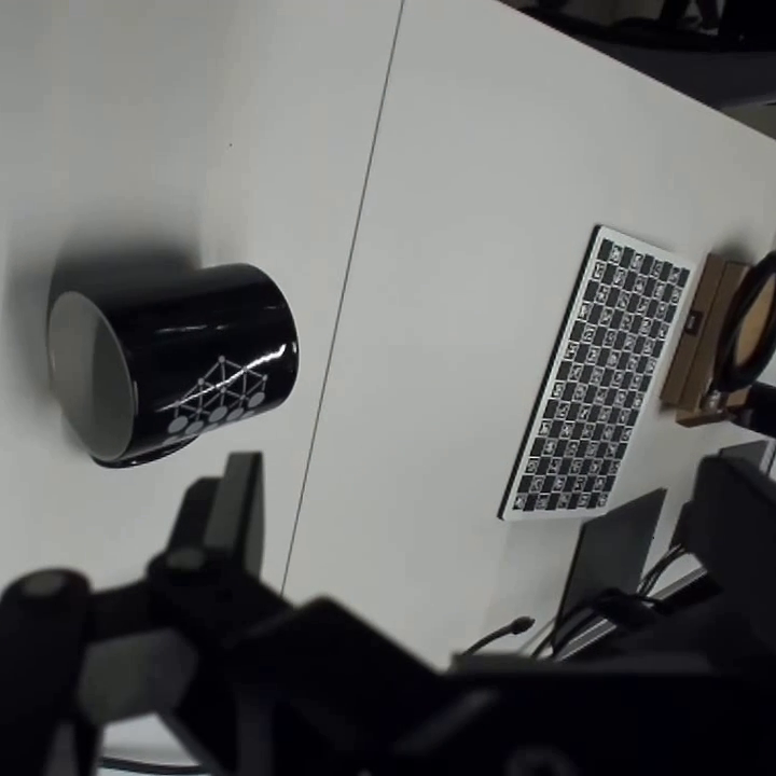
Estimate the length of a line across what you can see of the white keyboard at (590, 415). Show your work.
True size: about 29.5 cm
Opposite edges: (557, 515), (649, 244)
Size in pixels = sqrt((649 - 557)^2 + (515 - 244)^2) = 286 px
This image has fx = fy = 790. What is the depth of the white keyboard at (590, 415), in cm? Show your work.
Depth = focal length * true size / size in pixels = 790 * 29.5 / 286 = 81.5 cm
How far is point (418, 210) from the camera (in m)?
0.54
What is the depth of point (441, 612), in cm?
75.7
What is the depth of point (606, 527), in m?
0.98
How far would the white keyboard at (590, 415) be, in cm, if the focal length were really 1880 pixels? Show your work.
Depth = focal length * true size / size in pixels = 1880 * 29.5 / 286 = 193.9 cm
